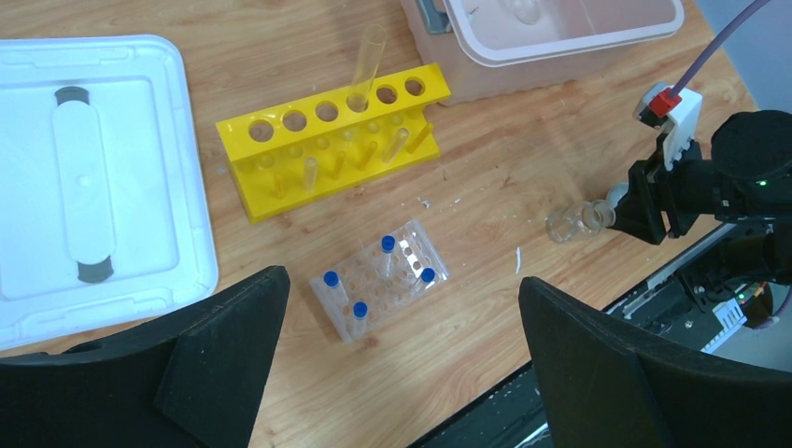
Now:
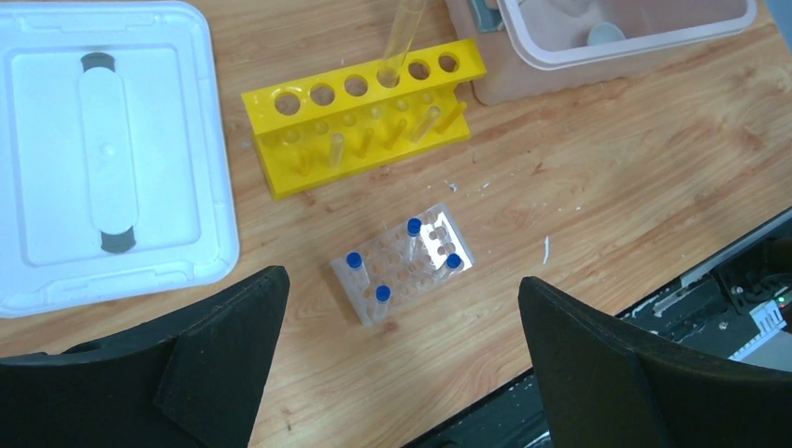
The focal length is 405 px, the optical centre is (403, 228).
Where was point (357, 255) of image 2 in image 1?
[333, 273]
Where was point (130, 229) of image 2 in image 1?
[107, 258]
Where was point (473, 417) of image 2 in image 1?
[456, 427]
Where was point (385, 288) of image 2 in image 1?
[362, 305]
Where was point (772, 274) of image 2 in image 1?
[734, 277]
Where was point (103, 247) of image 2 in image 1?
[80, 278]
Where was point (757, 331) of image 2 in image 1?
[721, 328]
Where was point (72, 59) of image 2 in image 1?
[45, 93]
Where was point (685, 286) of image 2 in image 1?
[651, 288]
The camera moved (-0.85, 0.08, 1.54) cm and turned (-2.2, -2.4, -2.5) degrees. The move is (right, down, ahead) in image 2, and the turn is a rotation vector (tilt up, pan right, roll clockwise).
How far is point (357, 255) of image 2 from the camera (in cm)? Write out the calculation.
In image 1: (333, 273)
Lens distortion: small
With the camera's turn undone = (333, 273) rotated by (2.2, 2.4, 2.5) degrees = (349, 254)
Parallax in x = 349 - 357 = -8 px, too small to triangulate
Depth: about 35.2 cm
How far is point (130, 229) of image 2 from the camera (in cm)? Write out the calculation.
In image 1: (107, 258)
Lens distortion: small
With the camera's turn undone = (107, 258) rotated by (2.2, 2.4, 2.5) degrees = (132, 230)
Parallax in x = 132 - 130 = 2 px, too small to triangulate
Depth: about 38.4 cm
